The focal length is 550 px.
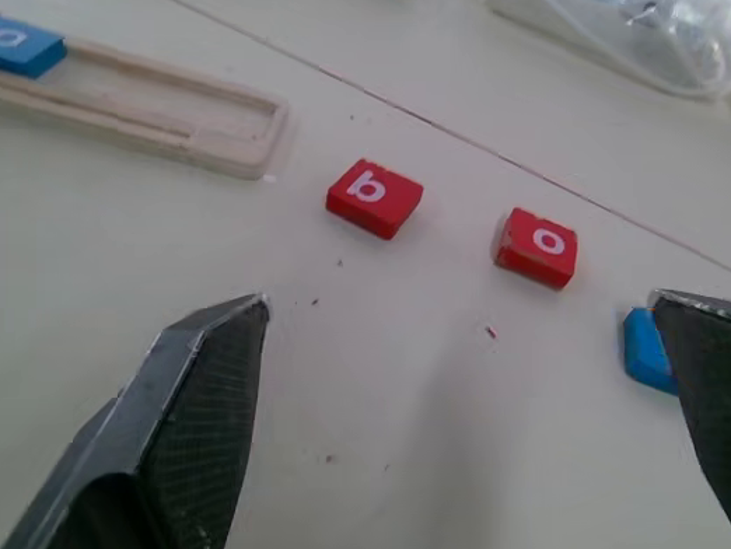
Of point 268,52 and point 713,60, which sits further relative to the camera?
point 713,60

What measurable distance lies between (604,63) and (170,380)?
1.458 ft

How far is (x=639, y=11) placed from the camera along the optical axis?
38.9 cm

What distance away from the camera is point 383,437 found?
0.144 m

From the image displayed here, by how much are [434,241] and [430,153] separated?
59 millimetres

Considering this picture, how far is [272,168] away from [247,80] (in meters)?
0.068

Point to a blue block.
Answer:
(646,350)

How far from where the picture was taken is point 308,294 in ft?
0.566

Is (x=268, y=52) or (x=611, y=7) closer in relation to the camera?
(x=268, y=52)

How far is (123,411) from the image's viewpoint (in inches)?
2.52

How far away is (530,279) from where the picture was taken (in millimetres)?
208

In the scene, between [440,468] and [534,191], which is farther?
[534,191]

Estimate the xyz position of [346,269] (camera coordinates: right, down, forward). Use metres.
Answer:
(-0.006, -0.002, 0.186)

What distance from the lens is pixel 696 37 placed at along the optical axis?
39.1 cm

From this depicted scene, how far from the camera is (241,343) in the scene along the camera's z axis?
0.291ft

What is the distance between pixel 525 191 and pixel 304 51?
139mm

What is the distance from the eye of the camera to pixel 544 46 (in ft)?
1.367

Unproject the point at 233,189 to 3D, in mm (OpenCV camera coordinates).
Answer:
(-47, -30, 199)
